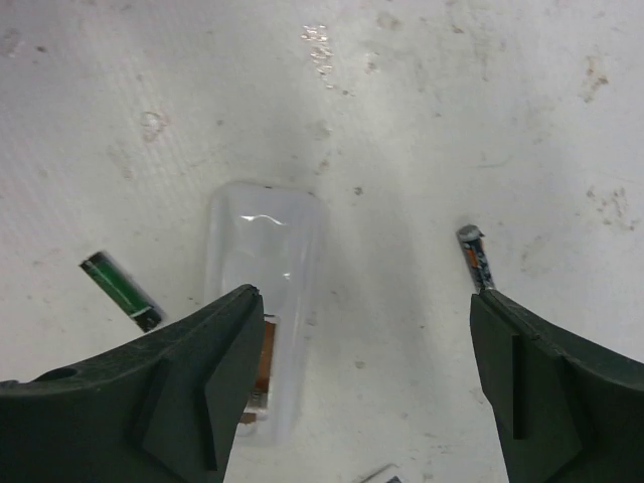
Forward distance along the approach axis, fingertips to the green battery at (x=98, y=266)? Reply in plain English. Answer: 0.034 m in the pointing direction.
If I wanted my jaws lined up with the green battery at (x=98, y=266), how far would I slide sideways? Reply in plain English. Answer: 0.121 m to the left or so.
